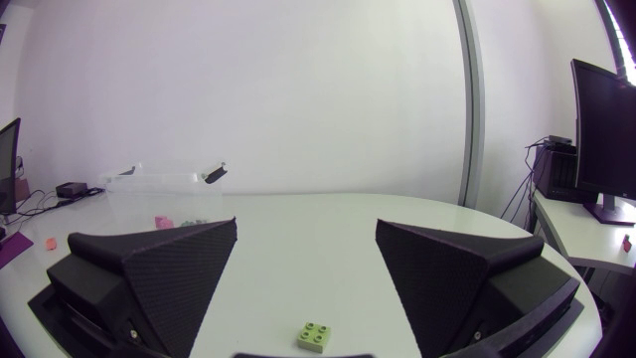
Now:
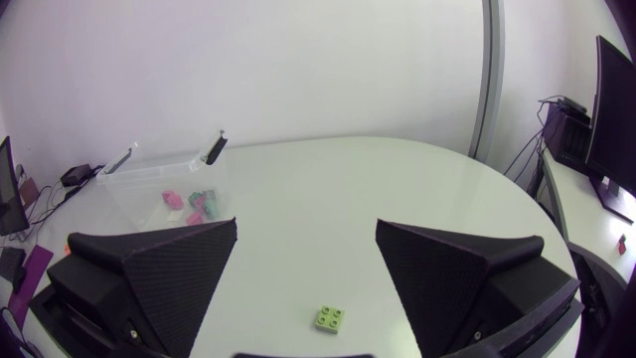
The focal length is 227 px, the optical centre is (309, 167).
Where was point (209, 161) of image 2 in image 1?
[208, 180]
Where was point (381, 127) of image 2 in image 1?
[372, 184]
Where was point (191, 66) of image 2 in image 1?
[200, 110]
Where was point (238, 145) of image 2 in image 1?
[233, 193]
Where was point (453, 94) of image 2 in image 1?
[441, 150]
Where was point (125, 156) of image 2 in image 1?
[128, 171]
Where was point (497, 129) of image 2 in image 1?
[486, 182]
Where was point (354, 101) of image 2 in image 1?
[346, 158]
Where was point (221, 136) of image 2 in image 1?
[221, 167]
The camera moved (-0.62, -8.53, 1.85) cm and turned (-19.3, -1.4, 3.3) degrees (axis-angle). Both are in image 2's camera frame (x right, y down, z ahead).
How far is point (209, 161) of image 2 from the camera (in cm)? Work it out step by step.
Same point in image 1: (208, 180)
Lens distortion: too large to triangulate
Depth by eye ≈ 35.1 cm
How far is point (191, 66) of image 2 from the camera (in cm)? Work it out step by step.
Same point in image 1: (200, 110)
Lens distortion: too large to triangulate
Depth by eye ≈ 63.1 cm
